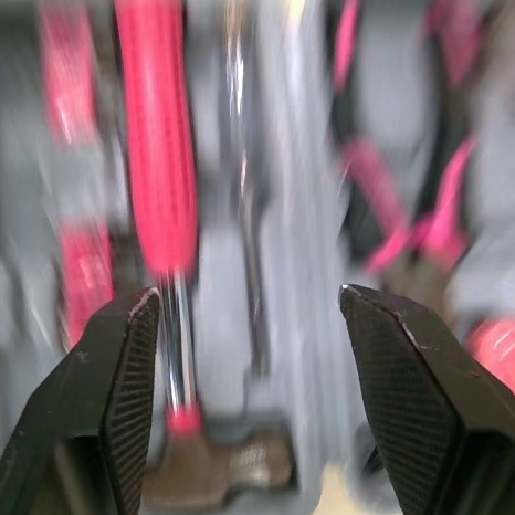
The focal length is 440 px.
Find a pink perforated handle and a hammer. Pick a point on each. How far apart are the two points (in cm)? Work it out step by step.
Pink perforated handle: at (149, 22), depth ≈ 15.9 cm
Hammer: at (198, 472), depth ≈ 15.9 cm
Gap in the image plane ≈ 16.7 cm
Depth gap = 15.9 − 15.9 = 0.0 cm
Straight-line distance = √(gap in the image plane² + depth gap²) = √(16.7² + 0.0²) = 16.7 cm
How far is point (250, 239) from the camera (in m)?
0.167
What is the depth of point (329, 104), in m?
0.170
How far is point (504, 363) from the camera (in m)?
0.165
